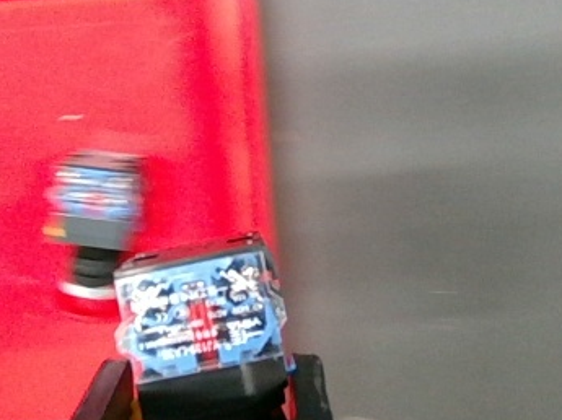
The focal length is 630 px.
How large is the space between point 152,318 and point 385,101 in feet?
0.620

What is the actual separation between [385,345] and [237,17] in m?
0.188

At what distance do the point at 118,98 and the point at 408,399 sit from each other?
224 mm

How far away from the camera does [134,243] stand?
1.007 ft

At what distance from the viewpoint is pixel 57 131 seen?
0.301 metres

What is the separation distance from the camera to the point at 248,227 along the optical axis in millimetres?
304

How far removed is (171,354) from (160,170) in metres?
0.180

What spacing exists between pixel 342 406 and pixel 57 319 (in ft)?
0.538

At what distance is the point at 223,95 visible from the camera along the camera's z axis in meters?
0.279

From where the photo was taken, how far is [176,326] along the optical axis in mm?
141

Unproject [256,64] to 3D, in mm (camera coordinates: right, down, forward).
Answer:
(-11, -67, 286)

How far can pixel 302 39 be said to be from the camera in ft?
0.939

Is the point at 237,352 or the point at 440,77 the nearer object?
the point at 237,352

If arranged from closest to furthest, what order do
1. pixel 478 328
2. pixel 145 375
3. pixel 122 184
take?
1. pixel 145 375
2. pixel 122 184
3. pixel 478 328

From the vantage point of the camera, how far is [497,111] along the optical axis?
0.297 metres

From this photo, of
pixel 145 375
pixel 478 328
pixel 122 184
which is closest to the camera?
pixel 145 375

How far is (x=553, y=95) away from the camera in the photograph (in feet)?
0.965

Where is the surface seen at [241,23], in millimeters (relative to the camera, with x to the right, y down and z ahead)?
(-17, -81, 270)

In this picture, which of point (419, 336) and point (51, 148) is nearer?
point (51, 148)

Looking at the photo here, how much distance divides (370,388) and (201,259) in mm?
236

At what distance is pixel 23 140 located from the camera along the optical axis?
0.995 feet

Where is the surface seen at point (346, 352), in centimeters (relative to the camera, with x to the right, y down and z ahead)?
(3.5, 7.6, 34.5)

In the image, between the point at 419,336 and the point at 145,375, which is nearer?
the point at 145,375
